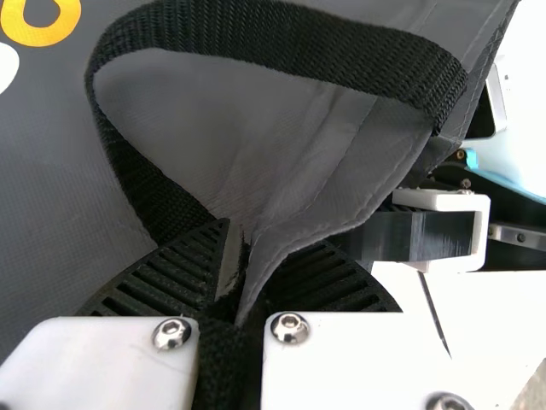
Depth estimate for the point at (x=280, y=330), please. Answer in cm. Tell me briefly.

The range from the camera to the point at (x=280, y=330) is 7.0cm.

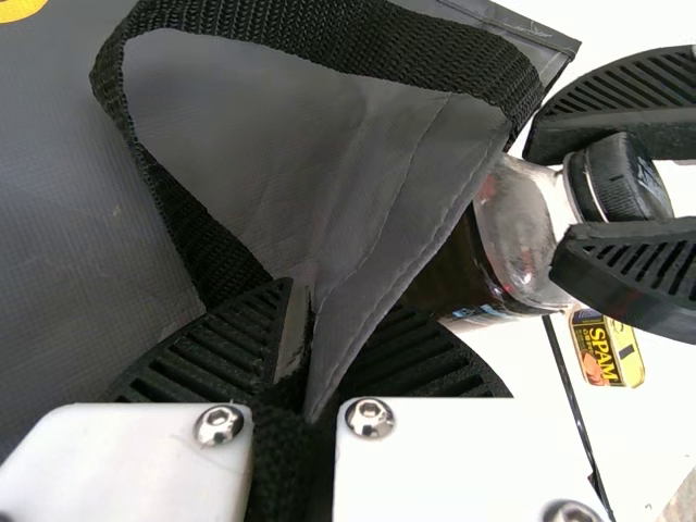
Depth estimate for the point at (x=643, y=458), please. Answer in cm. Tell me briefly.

The range from the camera to the point at (x=643, y=458) is 54.6cm.

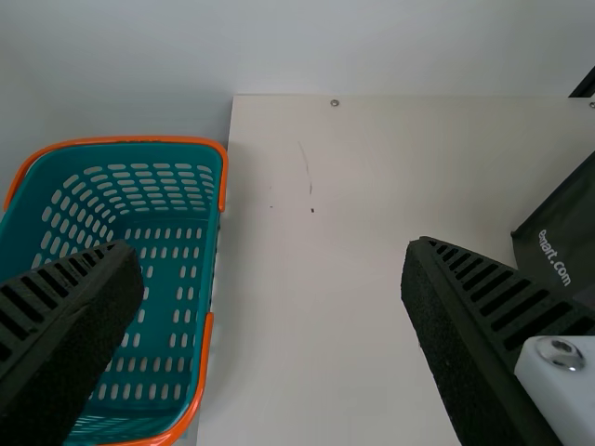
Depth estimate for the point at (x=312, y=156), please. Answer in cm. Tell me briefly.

The range from the camera to the point at (x=312, y=156) is 54.6cm.

